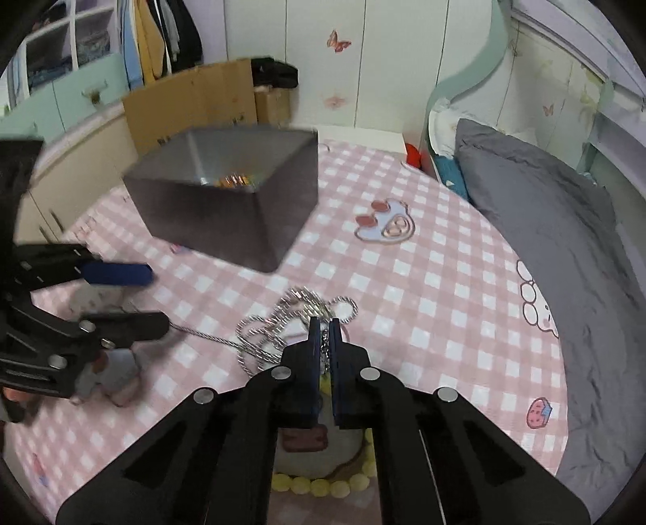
### the surface at (228,220) further from lens than the surface at (217,259)
no

### Depth ordering question: the surface at (472,360) in front of the surface at (417,60) relative to the camera?
yes

### Which is closer to where the photo was taken from, the surface at (473,264) or the surface at (307,460)?
the surface at (307,460)

